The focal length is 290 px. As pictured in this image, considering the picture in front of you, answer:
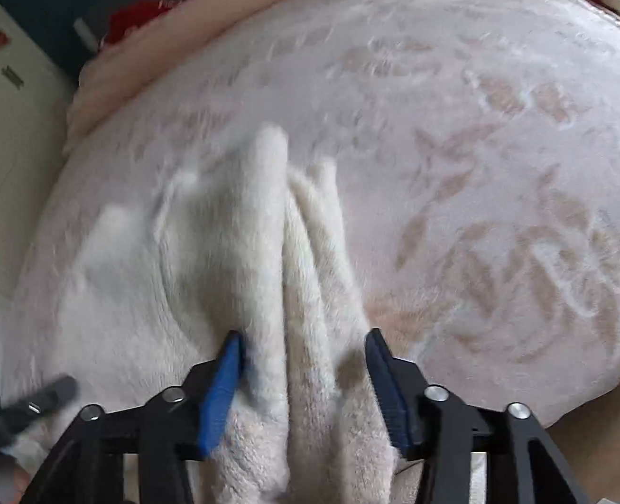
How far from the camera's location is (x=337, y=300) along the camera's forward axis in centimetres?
13.3

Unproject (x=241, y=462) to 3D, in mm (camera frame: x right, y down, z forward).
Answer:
(-27, 85, 94)

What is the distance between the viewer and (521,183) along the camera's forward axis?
154 mm

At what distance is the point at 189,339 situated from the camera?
0.452 ft

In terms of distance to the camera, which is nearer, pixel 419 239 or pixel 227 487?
pixel 227 487

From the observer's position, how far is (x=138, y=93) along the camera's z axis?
29.73 inches

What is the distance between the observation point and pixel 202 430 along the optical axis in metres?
0.062

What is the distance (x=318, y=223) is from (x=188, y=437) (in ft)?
0.376

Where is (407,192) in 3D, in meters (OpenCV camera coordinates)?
(0.064, -0.039, 0.183)

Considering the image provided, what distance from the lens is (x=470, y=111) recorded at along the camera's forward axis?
19.9 cm

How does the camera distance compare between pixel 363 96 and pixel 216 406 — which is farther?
pixel 363 96

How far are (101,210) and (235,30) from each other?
0.667 m

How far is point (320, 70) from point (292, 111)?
9.1 centimetres

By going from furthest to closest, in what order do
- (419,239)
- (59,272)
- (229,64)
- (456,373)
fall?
(229,64), (59,272), (419,239), (456,373)

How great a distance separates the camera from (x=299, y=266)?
13.2 centimetres

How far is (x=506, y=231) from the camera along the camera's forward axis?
145mm

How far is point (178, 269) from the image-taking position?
0.488 ft

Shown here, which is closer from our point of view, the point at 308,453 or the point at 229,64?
the point at 308,453

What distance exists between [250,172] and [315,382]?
0.101m

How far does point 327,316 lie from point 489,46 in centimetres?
36.5

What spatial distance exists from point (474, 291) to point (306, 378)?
0.098 meters

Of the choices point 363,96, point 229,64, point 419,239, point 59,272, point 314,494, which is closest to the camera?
point 314,494

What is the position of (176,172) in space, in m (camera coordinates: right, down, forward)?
(-0.158, -0.095, 0.316)
